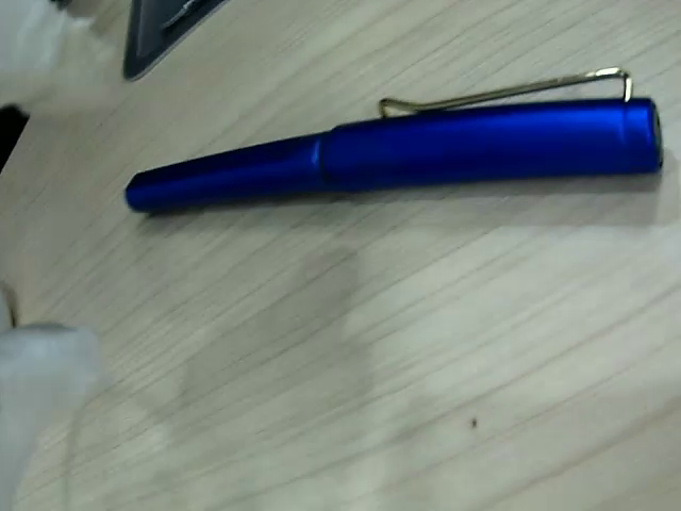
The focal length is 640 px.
Input: Locate the silver clip and estimate the distance from the camera (cm).
Output: <505, 93>, 11.3 cm
Input: Along the viewing direction, how far away is the point at <132, 369>?
Output: 14.9 cm
